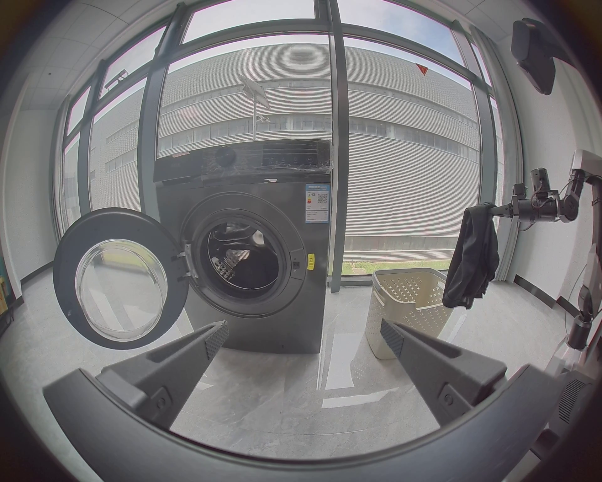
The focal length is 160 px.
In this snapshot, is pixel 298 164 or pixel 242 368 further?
pixel 242 368

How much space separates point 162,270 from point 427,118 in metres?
1.775

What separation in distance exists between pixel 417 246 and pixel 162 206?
1609 mm

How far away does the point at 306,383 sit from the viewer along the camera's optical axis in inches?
20.28

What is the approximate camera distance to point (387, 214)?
1080 mm

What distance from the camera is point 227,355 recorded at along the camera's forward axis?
621mm

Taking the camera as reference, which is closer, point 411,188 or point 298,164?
point 298,164

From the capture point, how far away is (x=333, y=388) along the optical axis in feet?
1.603

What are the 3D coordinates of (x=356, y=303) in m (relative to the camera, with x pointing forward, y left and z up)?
(0.997, -0.368, -0.413)

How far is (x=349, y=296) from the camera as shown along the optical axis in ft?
3.543

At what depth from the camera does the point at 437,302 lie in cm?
63.0

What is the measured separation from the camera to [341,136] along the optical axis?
2.723 feet

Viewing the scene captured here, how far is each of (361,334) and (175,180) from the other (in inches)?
41.21

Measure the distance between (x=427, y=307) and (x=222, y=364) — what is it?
2.863 feet

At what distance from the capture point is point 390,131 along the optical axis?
89.4cm

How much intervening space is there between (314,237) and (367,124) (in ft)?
3.107

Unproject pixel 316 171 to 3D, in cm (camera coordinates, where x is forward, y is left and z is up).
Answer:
(41.4, -4.2, 18.6)

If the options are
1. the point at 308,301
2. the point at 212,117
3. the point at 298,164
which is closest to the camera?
the point at 298,164

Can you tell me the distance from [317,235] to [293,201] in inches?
4.71

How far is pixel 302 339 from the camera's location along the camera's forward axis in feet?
1.998

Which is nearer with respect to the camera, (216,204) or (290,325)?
(216,204)

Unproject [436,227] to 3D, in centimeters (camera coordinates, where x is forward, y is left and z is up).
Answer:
(110.9, -113.6, 11.4)

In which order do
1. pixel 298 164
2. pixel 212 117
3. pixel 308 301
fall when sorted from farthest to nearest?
pixel 212 117 → pixel 308 301 → pixel 298 164
